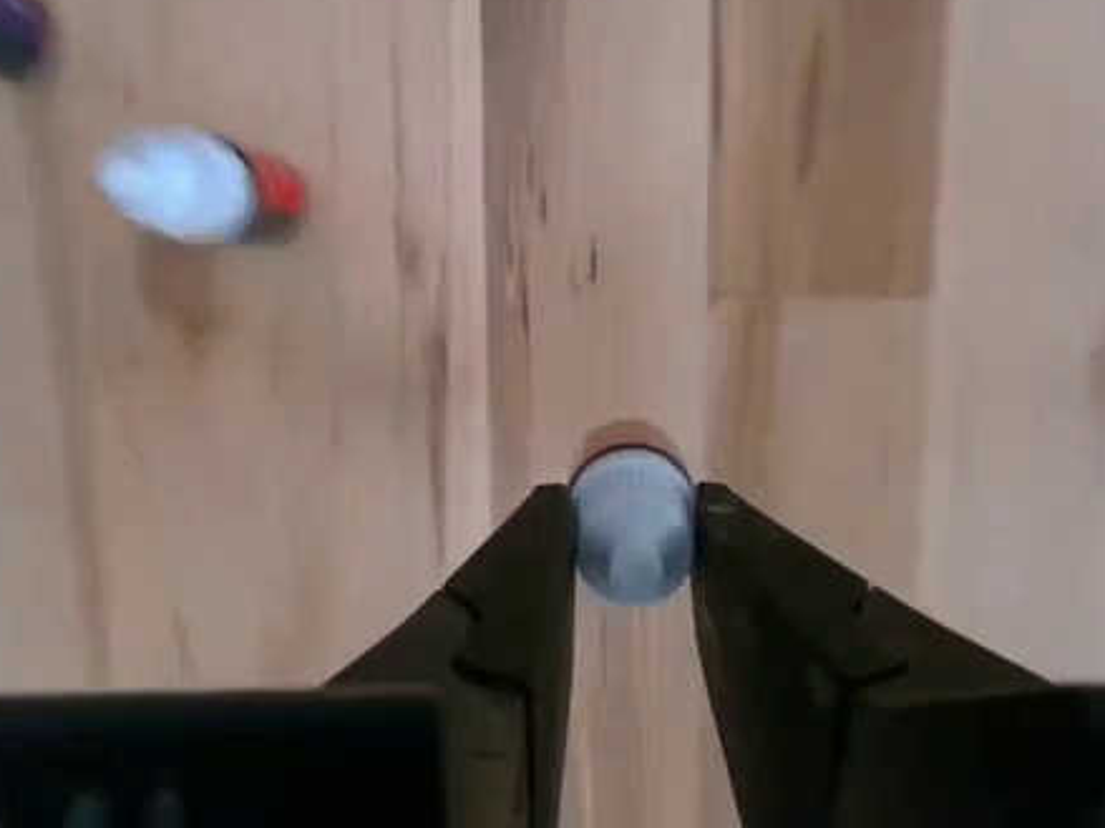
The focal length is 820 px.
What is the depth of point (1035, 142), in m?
0.153
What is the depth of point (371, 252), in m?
0.167
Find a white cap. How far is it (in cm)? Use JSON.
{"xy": [633, 484], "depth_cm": 10.2}
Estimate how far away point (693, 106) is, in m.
0.158
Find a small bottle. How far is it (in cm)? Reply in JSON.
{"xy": [207, 190], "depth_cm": 13.2}
